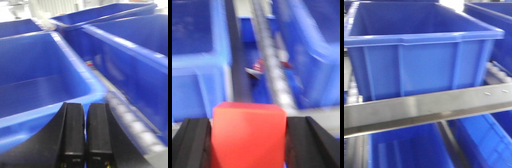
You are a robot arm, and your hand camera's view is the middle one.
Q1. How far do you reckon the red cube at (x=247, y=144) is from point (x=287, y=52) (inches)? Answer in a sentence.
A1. I'd say 18.2in.

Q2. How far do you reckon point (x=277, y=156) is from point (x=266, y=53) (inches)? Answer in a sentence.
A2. I'd say 19.1in.

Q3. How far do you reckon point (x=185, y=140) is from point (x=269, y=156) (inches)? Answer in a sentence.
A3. I'd say 1.6in.

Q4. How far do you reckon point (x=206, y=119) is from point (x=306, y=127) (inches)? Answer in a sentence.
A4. I'd say 1.8in.

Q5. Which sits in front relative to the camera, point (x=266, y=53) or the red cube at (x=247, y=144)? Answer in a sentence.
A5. The red cube at (x=247, y=144) sits closer.

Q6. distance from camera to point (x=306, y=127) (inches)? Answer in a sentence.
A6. I'd say 4.2in.

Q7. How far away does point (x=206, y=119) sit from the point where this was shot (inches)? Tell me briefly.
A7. Looks like 4.4in.

